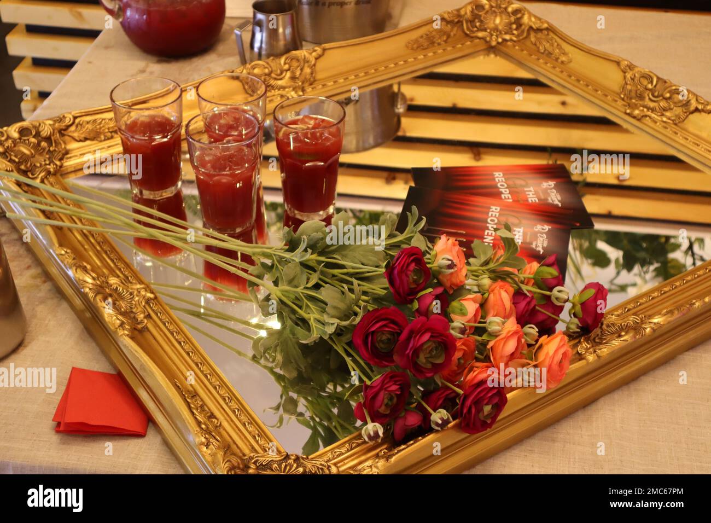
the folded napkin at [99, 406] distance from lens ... 977mm
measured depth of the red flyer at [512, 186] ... 1207mm
